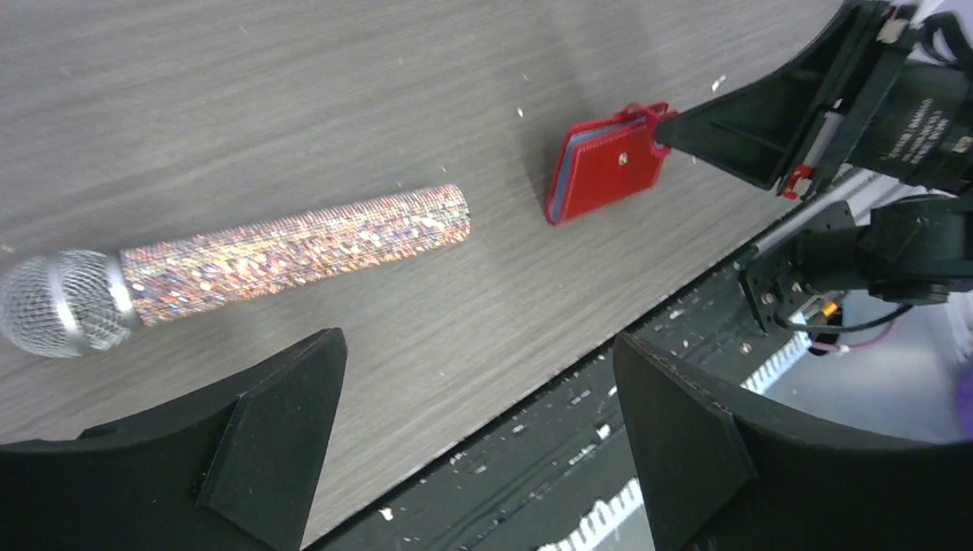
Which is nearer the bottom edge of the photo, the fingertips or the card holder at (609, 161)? The fingertips
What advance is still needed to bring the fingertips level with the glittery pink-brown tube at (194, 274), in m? 0.072 m
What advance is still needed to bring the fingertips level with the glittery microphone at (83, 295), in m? 0.049 m
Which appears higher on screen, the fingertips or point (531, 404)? The fingertips
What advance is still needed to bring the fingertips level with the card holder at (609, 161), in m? 0.208 m
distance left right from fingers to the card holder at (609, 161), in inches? 3.6 in right
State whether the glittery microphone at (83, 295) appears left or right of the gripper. Left
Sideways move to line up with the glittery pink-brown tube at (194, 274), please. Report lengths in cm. 13.8 cm left
